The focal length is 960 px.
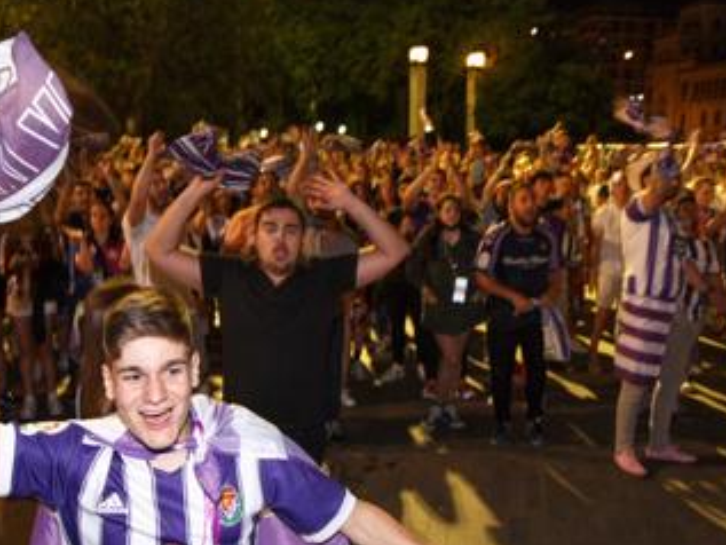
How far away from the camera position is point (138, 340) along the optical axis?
2.08 meters

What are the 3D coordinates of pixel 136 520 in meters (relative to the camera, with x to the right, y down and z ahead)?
(-0.51, 0.56, 2.14)

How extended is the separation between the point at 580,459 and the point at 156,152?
4316 millimetres

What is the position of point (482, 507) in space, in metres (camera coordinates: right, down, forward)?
(0.81, 1.60, 6.51)

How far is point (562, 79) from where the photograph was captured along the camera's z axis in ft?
153

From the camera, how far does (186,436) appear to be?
2.21 metres

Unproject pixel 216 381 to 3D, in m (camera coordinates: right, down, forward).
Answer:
(-1.53, 1.13, 9.91)

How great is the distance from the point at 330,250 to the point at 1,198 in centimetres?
500

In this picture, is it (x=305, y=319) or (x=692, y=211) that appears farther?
(x=692, y=211)

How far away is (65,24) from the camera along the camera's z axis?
18.7 m

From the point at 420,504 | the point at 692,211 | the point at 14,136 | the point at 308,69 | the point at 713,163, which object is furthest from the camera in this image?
the point at 308,69

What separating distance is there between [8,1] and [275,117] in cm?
1810

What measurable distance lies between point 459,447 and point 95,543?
19.1 ft

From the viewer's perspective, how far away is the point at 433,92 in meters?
44.0

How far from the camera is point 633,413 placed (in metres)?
7.18

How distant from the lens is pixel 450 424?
27.2 ft

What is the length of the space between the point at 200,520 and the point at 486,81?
43799 millimetres

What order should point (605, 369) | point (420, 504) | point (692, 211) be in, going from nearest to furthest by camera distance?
point (420, 504) < point (692, 211) < point (605, 369)

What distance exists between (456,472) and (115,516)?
5.28m

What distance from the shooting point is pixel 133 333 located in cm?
209

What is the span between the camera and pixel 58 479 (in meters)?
2.19

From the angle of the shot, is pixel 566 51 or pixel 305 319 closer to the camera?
pixel 305 319
